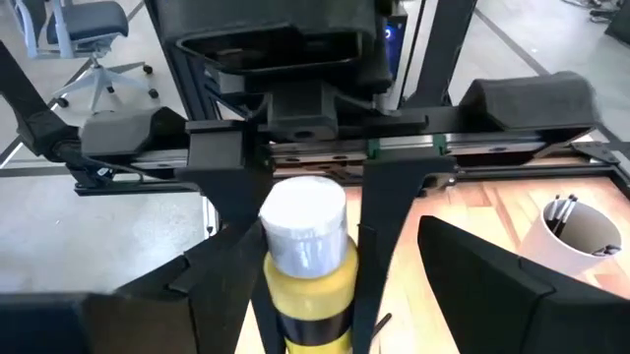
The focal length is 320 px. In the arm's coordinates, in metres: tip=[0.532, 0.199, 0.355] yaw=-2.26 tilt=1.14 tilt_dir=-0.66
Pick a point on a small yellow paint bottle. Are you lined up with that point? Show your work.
Small yellow paint bottle: pixel (307, 280)
Spot straight below the gripper: (344, 229)
Error right in the picture ≈ -0.012 m
Error up in the picture ≈ -0.018 m
Picture right, in the arm's axes = (cos(yaw), sin(yaw)) = (cos(-2.26), sin(-2.26)) = (-0.636, -0.772)
Picture up, in the arm's axes = (-sin(yaw), cos(yaw)) = (0.772, -0.636)
Move = error right × picture right + error up × picture up = -0.012 × (-0.636, -0.772) + (-0.018) × (0.772, -0.636) = (-0.006, 0.021) m
Goal = tip + move = (0.532, 0.199) + (-0.006, 0.021) = (0.526, 0.220) m
Length of the move = √((-0.006)² + 0.021²) = 0.022 m
Lined up (within 0.02 m)? 0.022 ≥ 0.02, so no
